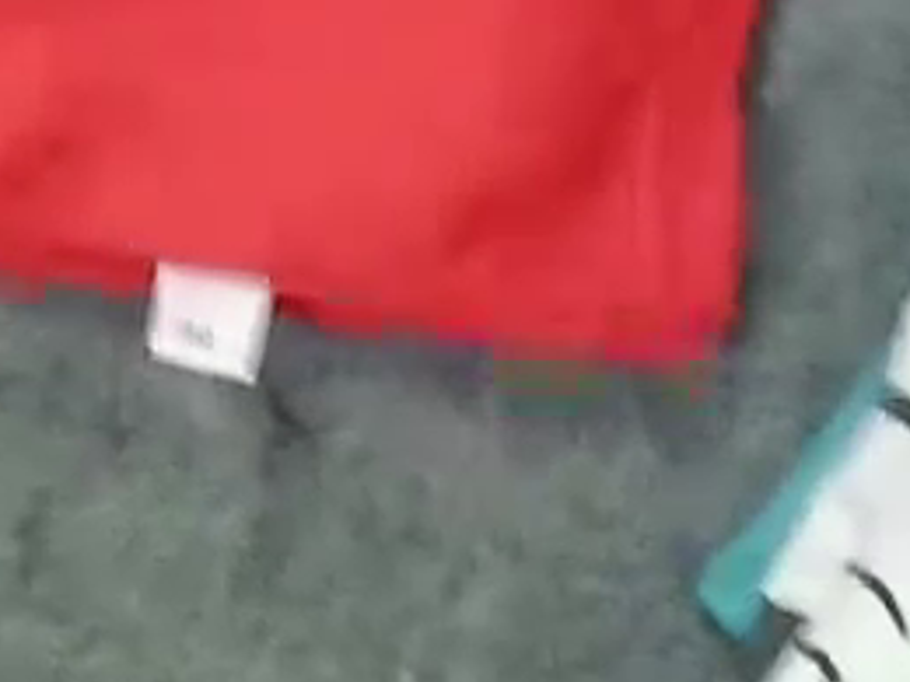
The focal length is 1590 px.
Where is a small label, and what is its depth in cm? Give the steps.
Position in the image: (208, 320)
Opposite edges: (152, 310), (269, 334)
Size in pixels = sqrt((269 - 152)^2 + (334 - 310)^2) = 119 px
True size ≈ 1.7 cm
Depth = focal length * true size / size in pixels = 1590 * 1.7 / 119 = 22.7 cm
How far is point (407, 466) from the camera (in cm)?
25.7
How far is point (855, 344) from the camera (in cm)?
27.3
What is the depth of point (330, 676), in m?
0.260
